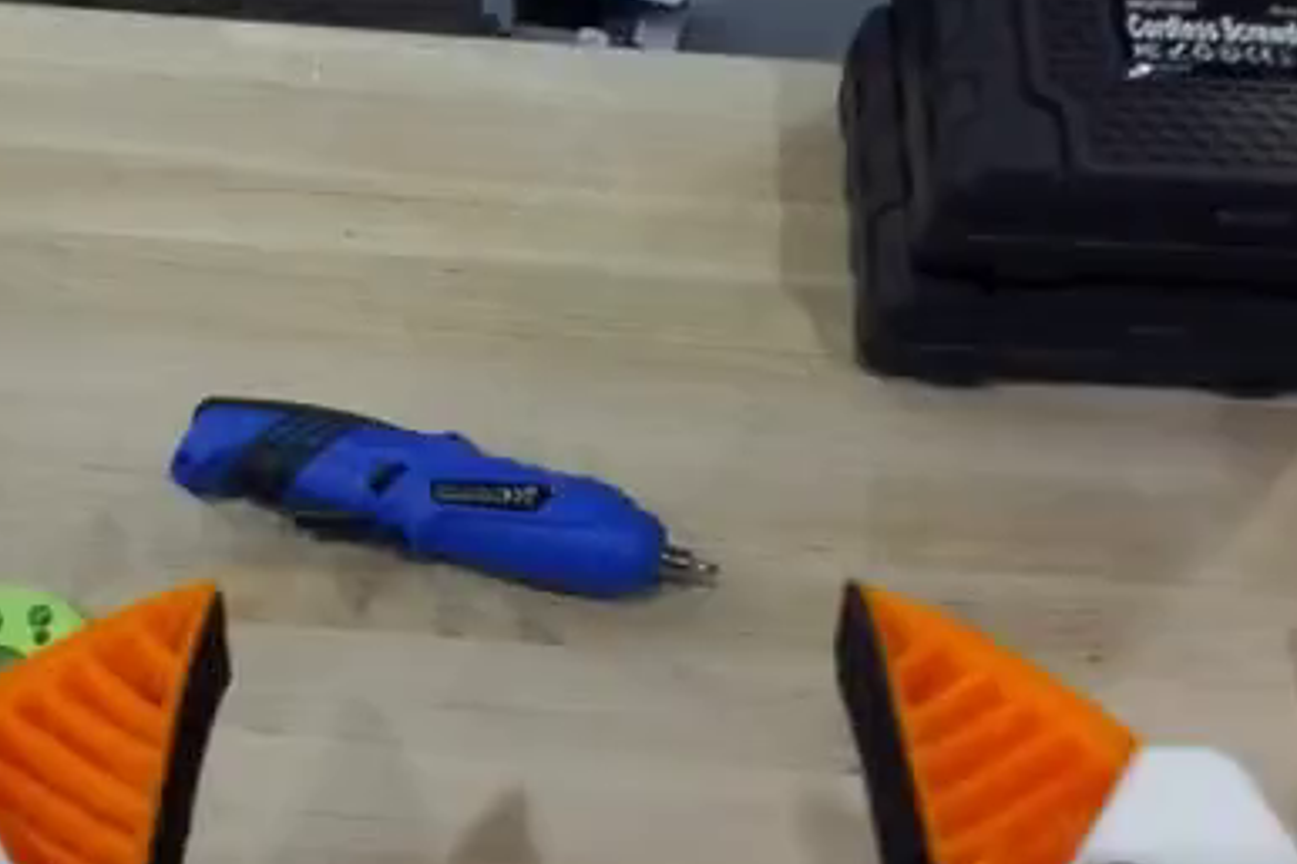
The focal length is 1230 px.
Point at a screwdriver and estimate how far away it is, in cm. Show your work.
Position in the image: (428, 502)
Edges: (181, 434), (703, 562)
Size in the image = √((703 − 181)² + (562 − 434)²) = 537 px
True size ≈ 22.4 cm
Distance = focal length × true size / size in the image = 1230 × 22.4 / 537 = 51.3 cm
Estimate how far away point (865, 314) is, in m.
0.54
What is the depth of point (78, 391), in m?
0.55
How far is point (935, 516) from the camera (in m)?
0.54
